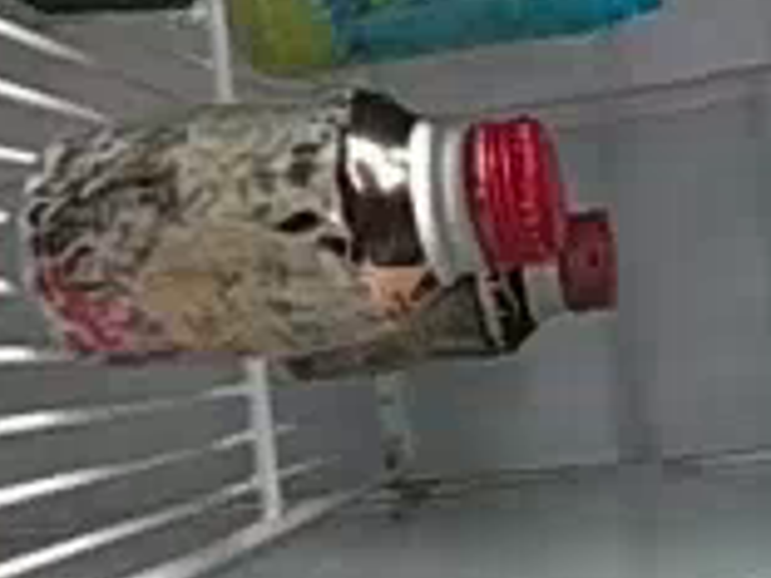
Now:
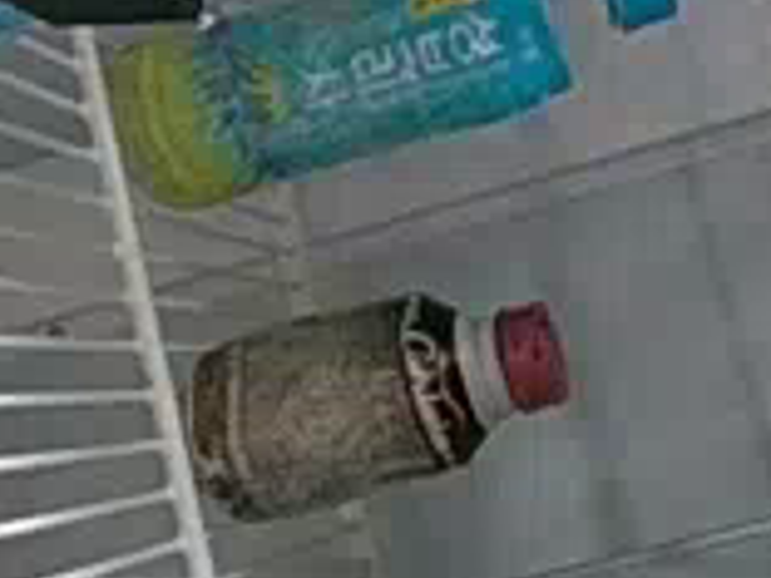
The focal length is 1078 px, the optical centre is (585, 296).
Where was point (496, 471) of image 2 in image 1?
[535, 366]
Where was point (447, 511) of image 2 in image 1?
[482, 398]
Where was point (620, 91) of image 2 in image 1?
[702, 19]
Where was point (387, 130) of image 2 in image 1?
[480, 27]
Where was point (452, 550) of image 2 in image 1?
[480, 436]
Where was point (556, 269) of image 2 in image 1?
[616, 183]
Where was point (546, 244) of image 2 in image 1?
[607, 158]
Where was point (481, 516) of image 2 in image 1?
[516, 406]
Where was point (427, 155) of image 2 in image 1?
[504, 57]
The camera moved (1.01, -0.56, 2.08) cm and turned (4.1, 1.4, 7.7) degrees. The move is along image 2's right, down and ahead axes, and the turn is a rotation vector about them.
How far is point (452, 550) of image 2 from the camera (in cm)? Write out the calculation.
In image 1: (480, 436)
Lens distortion: small
Corrected for the turn = (480, 436) rotated by (-4.1, -1.4, -7.7) degrees = (477, 530)
Disparity in x = 477 - 452 = 25 px
Pixels from centre = 477 - 585 = -108 px
Depth = (focal length × move right - pixels from centre × move ahead) / disparity = (1078 × 1.01 - (-108) × 2.08) / 25 = (1088.78 - (-224.64)) / 25 = 1313.42 / 25 = 52.5 cm
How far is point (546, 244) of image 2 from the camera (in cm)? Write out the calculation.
In image 1: (607, 158)
Lens distortion: small
Corrected for the turn = (607, 158) rotated by (-4.1, -1.4, -7.7) degrees = (567, 236)
Disparity in x = 567 - 546 = 21 px
Pixels from centre = 567 - 585 = -18 px
Depth = (focal length × move right - pixels from centre × move ahead) / disparity = (1078 × 1.01 - (-18) × 2.08) / 21 = (1088.78 - (-37.44)) / 21 = 1126.22 / 21 = 53.6 cm
